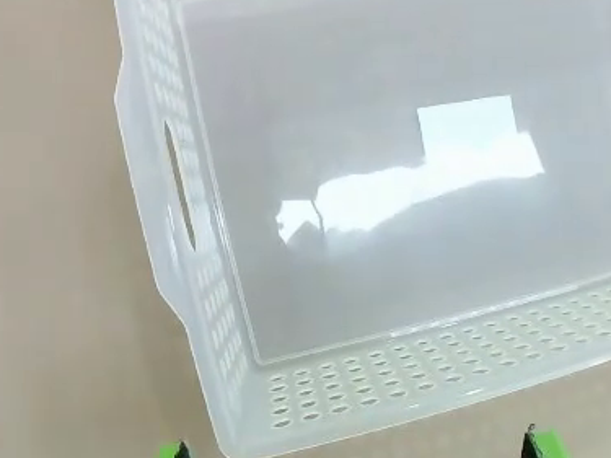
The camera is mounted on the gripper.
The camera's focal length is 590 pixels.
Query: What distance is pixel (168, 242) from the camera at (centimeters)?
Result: around 20.3 cm
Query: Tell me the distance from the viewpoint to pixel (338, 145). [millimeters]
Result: around 277 mm
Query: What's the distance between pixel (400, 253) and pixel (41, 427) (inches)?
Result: around 8.1 in
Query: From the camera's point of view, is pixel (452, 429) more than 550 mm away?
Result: no
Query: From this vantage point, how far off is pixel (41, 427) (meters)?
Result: around 0.278 m
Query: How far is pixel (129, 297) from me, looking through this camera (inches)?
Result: around 10.9 in
